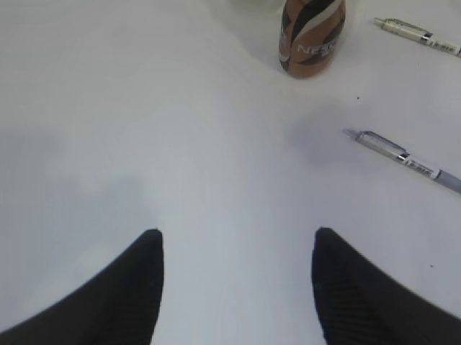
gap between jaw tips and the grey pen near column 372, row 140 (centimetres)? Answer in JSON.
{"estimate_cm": 28.2}
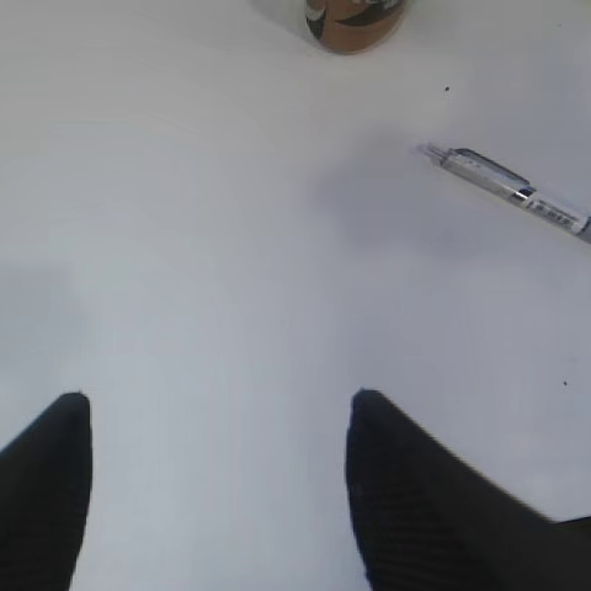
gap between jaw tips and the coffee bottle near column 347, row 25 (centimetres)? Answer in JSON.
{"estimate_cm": 28.2}
